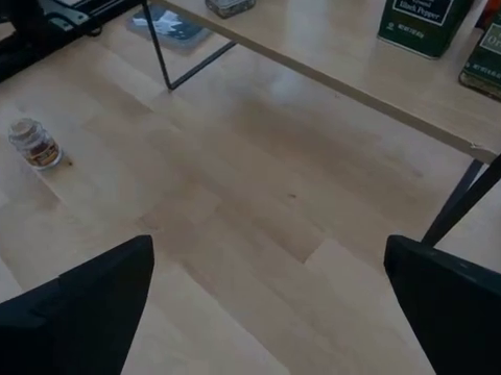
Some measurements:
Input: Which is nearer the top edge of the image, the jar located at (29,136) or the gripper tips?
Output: the jar located at (29,136)
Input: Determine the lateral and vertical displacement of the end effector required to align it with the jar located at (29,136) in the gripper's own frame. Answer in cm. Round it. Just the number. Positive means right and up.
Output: [-26, -3]
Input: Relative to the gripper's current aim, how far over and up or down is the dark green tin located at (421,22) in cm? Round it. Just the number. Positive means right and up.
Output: [14, 9]
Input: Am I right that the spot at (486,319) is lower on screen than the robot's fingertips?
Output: yes
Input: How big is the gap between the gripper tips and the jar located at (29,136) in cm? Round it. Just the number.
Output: 40
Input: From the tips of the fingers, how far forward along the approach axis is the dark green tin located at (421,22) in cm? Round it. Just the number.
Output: 21
